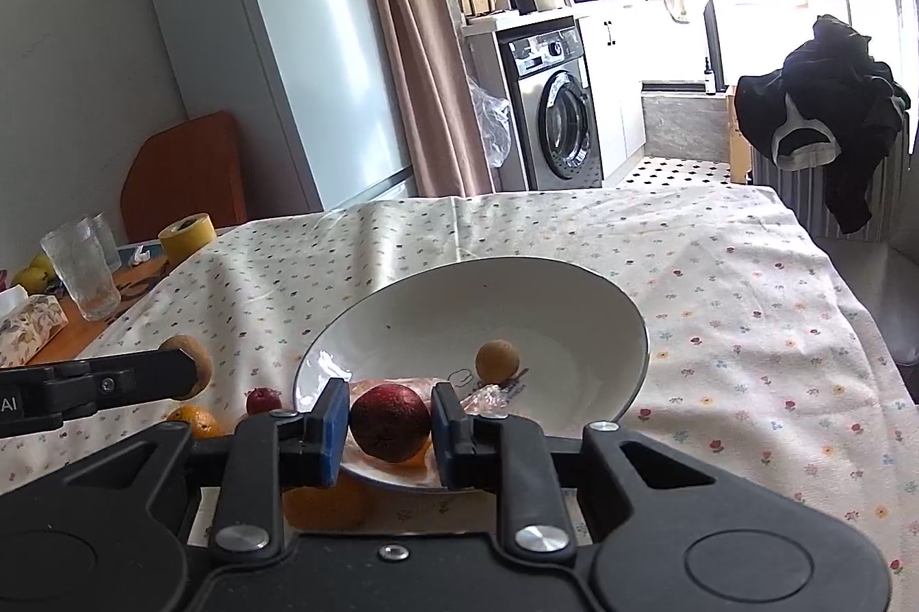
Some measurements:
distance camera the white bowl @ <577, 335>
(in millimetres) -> The camera is 300 millimetres from the white bowl @ <577, 335>.
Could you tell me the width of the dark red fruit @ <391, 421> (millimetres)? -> I'd estimate 19 millimetres.
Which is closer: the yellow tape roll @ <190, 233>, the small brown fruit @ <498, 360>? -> That's the small brown fruit.
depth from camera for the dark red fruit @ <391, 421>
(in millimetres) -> It's about 119 millimetres away.
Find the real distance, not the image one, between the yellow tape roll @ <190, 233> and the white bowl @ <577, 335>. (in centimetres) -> It comes to 53.5 centimetres.
